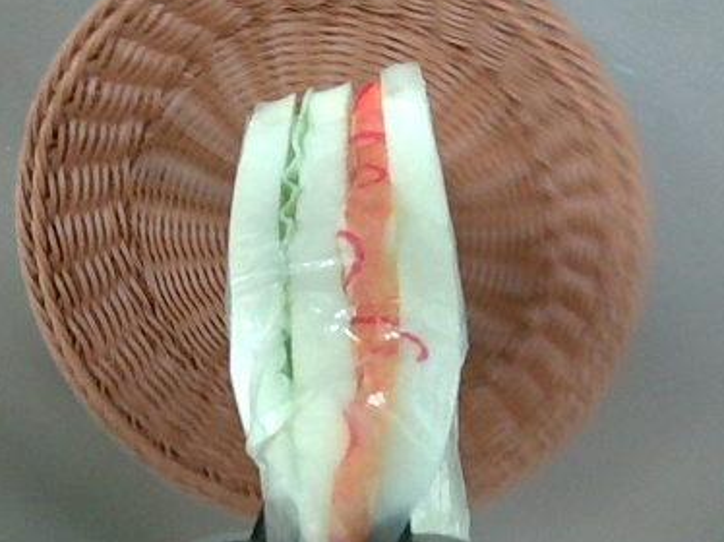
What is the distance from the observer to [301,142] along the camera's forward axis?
174 millimetres

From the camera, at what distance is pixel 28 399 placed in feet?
1.473

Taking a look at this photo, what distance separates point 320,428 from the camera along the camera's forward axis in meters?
0.137

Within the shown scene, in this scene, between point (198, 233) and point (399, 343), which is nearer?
point (399, 343)

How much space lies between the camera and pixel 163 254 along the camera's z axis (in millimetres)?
401

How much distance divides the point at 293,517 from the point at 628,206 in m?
0.238

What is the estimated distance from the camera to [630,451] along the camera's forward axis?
0.409m

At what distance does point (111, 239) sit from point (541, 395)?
232 millimetres

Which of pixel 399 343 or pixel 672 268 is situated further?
pixel 672 268

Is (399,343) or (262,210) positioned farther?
(262,210)

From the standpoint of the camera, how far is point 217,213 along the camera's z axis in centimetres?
39.0

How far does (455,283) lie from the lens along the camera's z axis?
0.150 meters

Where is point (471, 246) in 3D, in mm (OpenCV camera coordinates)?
(56, -12, 378)

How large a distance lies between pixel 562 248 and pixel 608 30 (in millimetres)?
109

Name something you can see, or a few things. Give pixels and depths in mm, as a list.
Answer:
- round reddish-brown wicker basket (126, 171): 391 mm

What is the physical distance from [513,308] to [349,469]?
0.865 ft

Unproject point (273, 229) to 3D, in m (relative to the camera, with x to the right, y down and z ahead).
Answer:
(-0.019, -0.009, 0.161)

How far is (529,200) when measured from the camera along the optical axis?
0.369 m
